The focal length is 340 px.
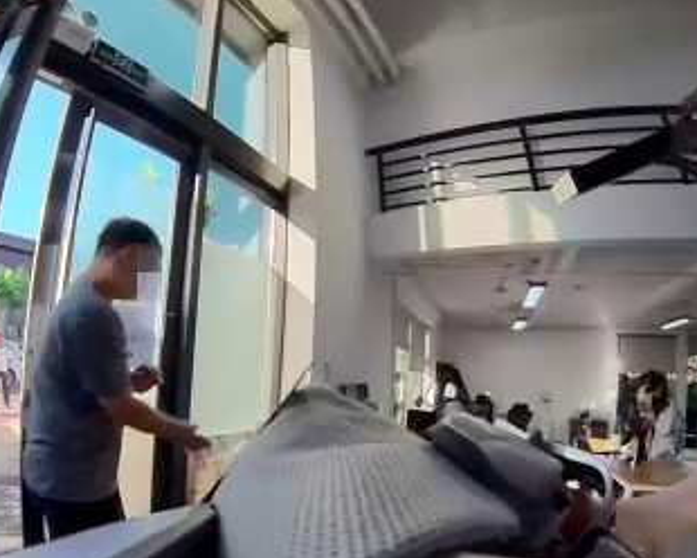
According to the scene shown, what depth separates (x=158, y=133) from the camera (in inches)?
64.06

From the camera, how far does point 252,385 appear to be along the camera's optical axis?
202.8 cm

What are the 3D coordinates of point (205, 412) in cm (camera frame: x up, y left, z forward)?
(-73.2, 75.4, 164.6)

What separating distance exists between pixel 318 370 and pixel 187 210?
1.353m

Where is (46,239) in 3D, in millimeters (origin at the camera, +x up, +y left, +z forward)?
(229, 1180, 1028)

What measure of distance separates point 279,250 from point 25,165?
5.645ft

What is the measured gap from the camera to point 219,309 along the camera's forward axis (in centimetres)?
187.4

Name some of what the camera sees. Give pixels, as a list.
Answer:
- mesh cloth (367, 500)
- person (84, 383)

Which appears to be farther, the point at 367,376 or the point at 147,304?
the point at 367,376

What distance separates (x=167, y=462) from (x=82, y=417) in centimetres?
84.6

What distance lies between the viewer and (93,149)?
128.5 centimetres

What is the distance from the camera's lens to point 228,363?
186.4cm

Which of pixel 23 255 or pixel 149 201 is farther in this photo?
pixel 149 201

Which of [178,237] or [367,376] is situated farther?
[367,376]

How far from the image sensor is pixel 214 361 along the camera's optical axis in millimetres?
1773

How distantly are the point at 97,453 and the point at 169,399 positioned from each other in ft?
2.505

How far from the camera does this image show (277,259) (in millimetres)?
2457

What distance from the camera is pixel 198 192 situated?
70.09 inches
